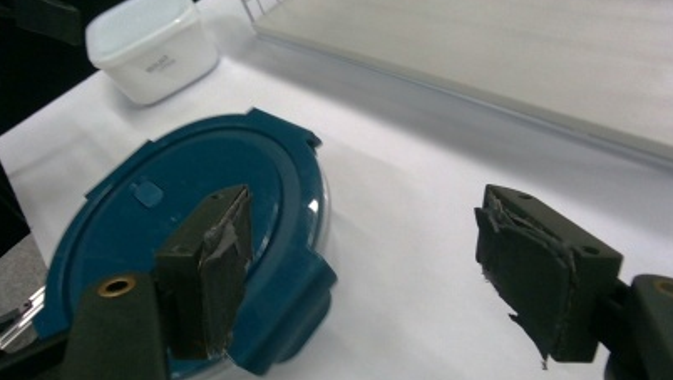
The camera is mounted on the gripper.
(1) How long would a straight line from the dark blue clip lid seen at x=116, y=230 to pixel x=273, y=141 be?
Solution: 9.3 cm
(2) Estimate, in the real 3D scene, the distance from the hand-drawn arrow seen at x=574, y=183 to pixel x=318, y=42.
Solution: not in the image
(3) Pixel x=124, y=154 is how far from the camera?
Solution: 34.1 cm
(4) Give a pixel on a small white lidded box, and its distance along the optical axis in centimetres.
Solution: x=154, y=41, 33.3 cm
